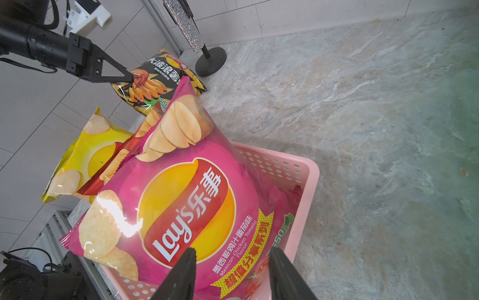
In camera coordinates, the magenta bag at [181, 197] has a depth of 16 cm.
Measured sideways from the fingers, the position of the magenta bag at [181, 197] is 5 cm to the left.
